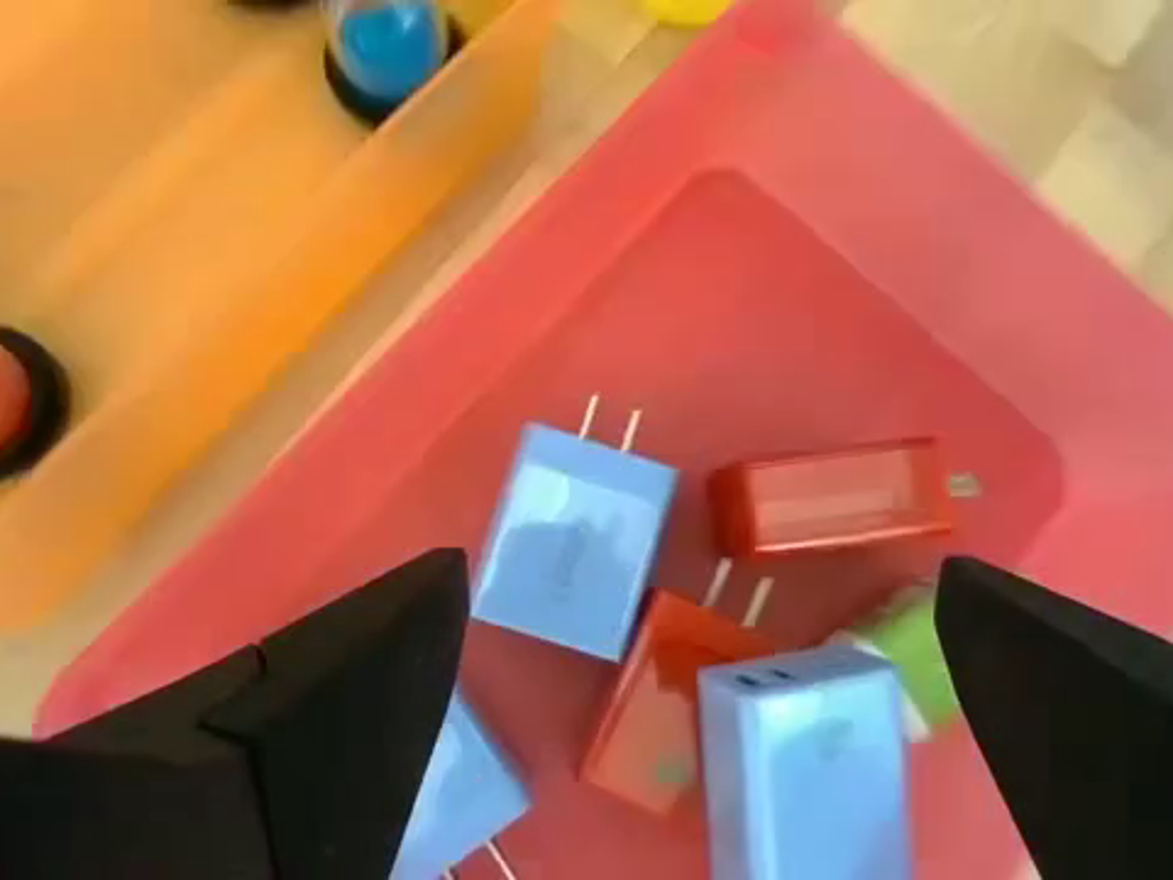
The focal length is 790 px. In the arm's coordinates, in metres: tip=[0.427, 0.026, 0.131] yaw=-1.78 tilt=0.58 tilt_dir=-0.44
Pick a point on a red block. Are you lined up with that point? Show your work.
Red block: pixel (656, 697)
Where the gripper would land: (607, 601)
Error right in the picture ≈ 0.013 m
Error up in the picture ≈ -0.025 m
Picture right, in the arm's axes = (cos(yaw), sin(yaw)) = (cos(-1.78), sin(-1.78)) = (-0.208, -0.978)
Picture up, in the arm's axes = (-sin(yaw), cos(yaw)) = (0.978, -0.208)
Move = error right × picture right + error up × picture up = 0.013 × (-0.208, -0.978) + (-0.025) × (0.978, -0.208) = (-0.027, -0.008) m
Target = tip + move = (0.427, 0.026) + (-0.027, -0.008) = (0.400, 0.018) m
Distance to move = √((-0.027)² + (-0.008)²) = 0.028 m
Lined up (within 0.02 m)? 0.028 ≥ 0.02, so no
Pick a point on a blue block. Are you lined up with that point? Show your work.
Blue block: pixel (577, 539)
Where the gripper would land: (607, 601)
Error right in the picture ≈ -0.008 m
Error up in the picture ≈ 0.017 m
Picture right, in the arm's axes = (cos(yaw), sin(yaw)) = (cos(-1.78), sin(-1.78)) = (-0.208, -0.978)
Picture up, in the arm's axes = (-sin(yaw), cos(yaw)) = (0.978, -0.208)
Move = error right × picture right + error up × picture up = -0.008 × (-0.208, -0.978) + 0.017 × (0.978, -0.208) = (0.018, 0.004) m
Target = tip + move = (0.427, 0.026) + (0.018, 0.004) = (0.445, 0.030) m
Distance to move = √(0.018² + 0.004²) = 0.018 m
Lined up (within 0.02 m)? 0.018 < 0.02, so yes
